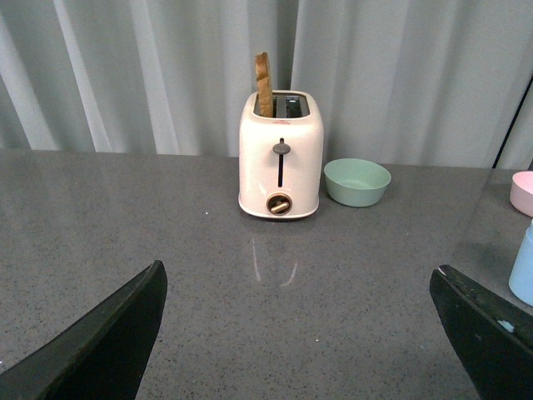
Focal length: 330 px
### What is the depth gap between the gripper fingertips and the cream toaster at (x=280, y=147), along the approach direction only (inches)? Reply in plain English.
The along-axis distance from the fingertips to the cream toaster at (x=280, y=147) works out to 14.0 in.

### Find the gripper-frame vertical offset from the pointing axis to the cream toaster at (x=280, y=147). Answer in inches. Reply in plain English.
For the arm to point straight at the cream toaster at (x=280, y=147), its up/down shift in the gripper's frame is 3.6 in down.

